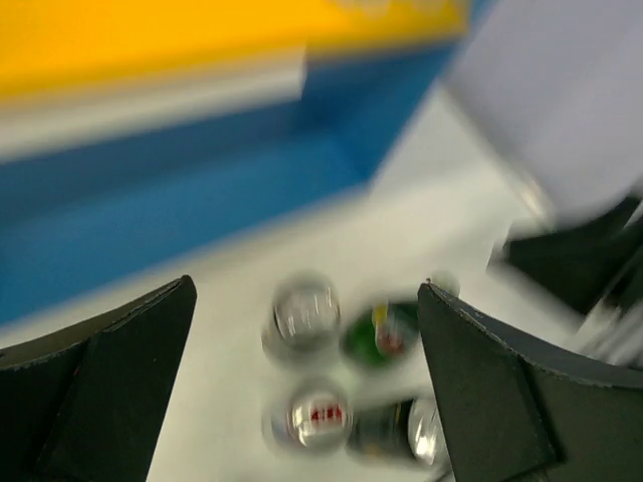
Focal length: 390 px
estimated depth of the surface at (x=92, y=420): 8 cm
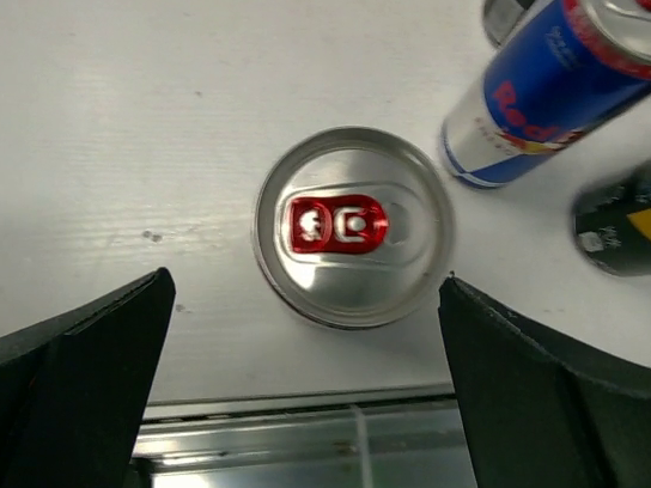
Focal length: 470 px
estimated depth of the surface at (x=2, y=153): 25 cm
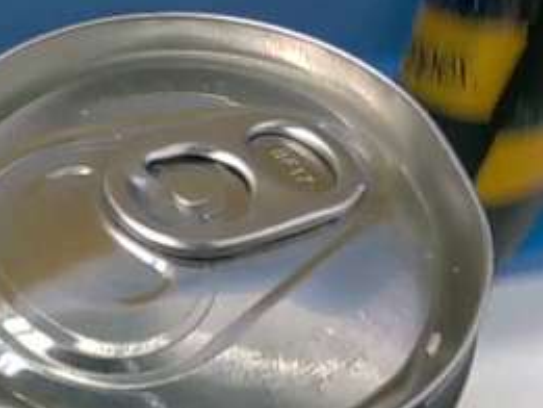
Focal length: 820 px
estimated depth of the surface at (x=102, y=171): 7 cm
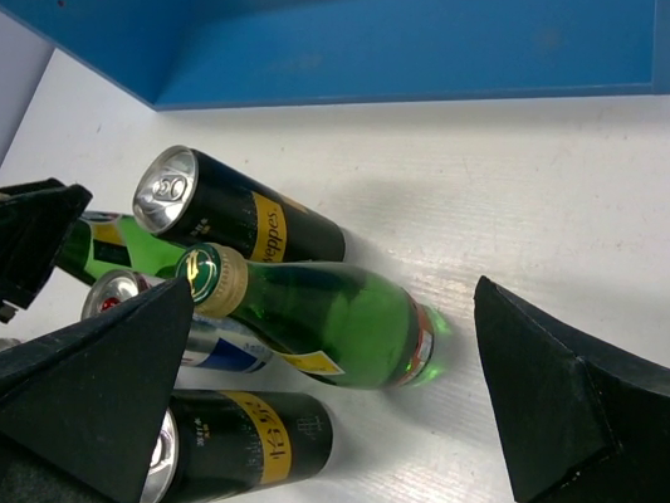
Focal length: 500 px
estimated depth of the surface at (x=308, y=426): 32 cm
